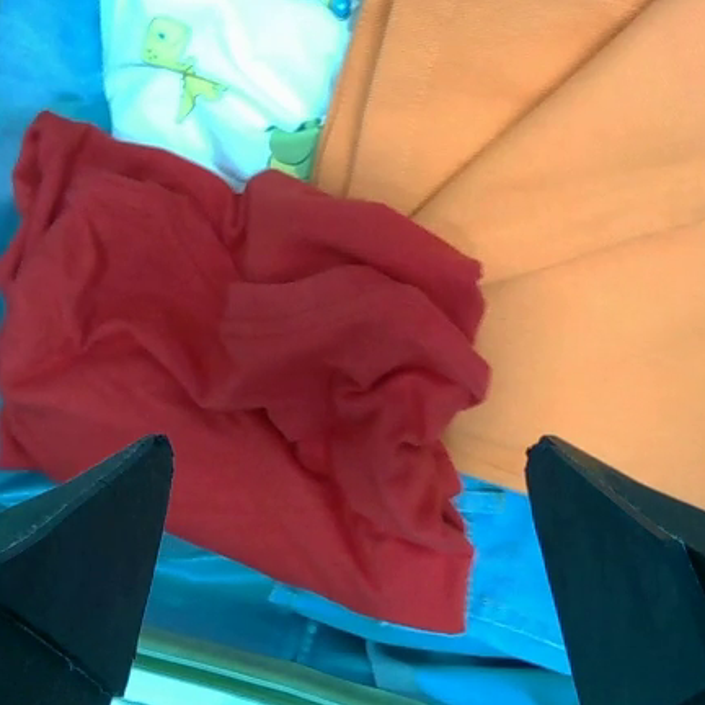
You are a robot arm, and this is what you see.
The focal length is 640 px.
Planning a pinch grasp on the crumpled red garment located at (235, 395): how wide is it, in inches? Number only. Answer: 8.3
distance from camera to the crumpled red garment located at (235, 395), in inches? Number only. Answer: 10.6
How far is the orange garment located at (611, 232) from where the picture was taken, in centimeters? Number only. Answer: 27.0
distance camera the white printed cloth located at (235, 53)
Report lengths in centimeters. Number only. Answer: 28.6
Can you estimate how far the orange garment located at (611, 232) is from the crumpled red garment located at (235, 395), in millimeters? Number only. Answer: 172
